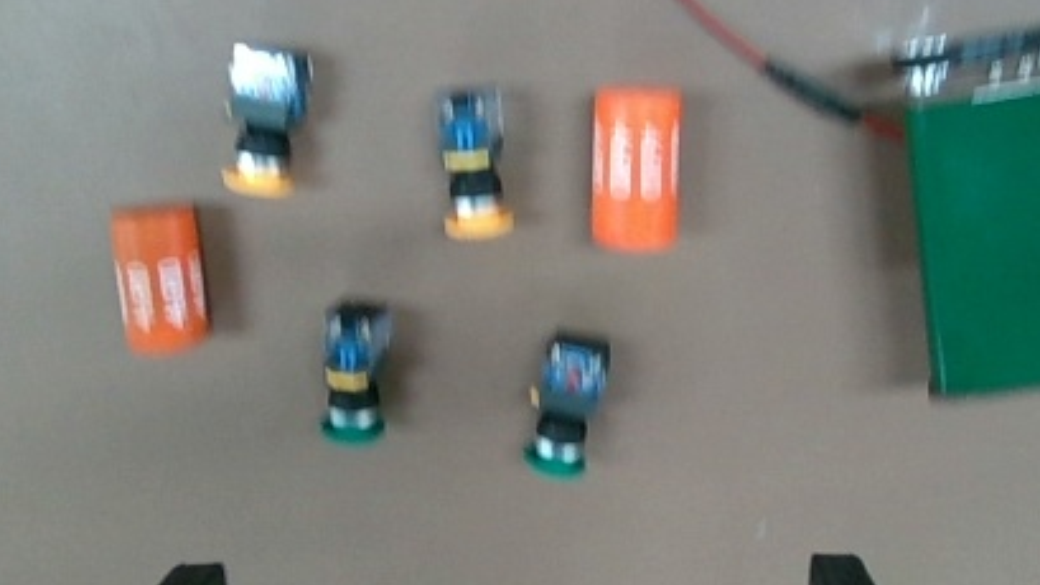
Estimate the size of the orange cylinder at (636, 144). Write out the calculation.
Actual span ~ 8.5 cm
Endpoints: (636, 87), (636, 250)
Apparent span = 250 - 87 = 163 px
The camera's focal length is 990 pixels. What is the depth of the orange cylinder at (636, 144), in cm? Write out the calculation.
Depth = focal length * actual span / apparent span = 990 * 8.5 / 163 = 51.6 cm
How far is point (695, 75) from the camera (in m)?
0.539
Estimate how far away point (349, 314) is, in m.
0.562
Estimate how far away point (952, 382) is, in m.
0.492
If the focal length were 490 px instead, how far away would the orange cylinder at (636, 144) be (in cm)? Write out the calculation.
Depth = focal length * actual span / apparent span = 490 * 8.5 / 163 = 25.6 cm
